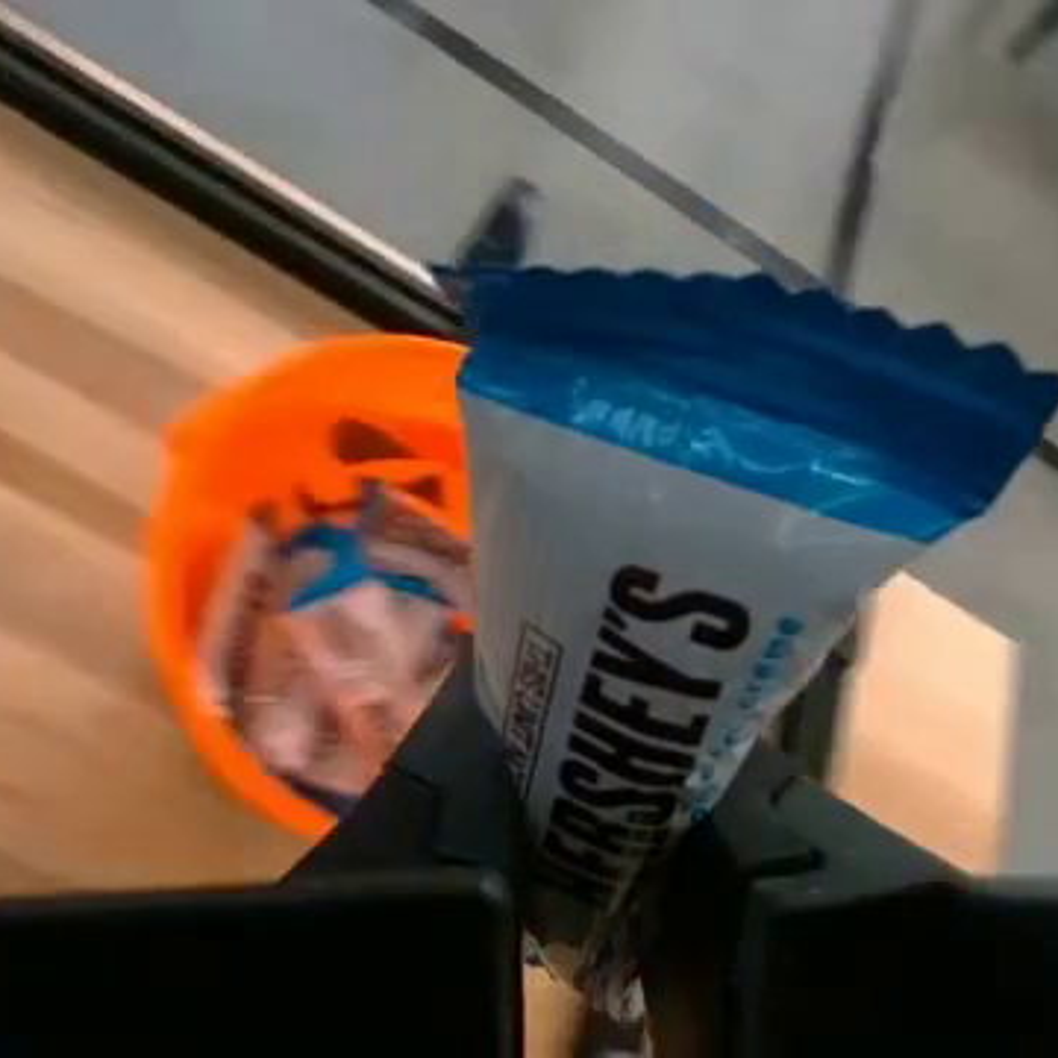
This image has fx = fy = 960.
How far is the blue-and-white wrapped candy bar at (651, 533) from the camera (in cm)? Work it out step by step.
True size ≈ 3.0 cm
Edge pixels: (463, 376), (815, 670)
Apparent size = √((815 - 463)² + (670 - 376)²) = 459 px
Depth = focal length × true size / apparent size = 960 × 3.0 / 459 = 6.3 cm
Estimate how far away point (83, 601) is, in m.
0.32
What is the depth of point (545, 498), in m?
0.06
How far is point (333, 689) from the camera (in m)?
0.29
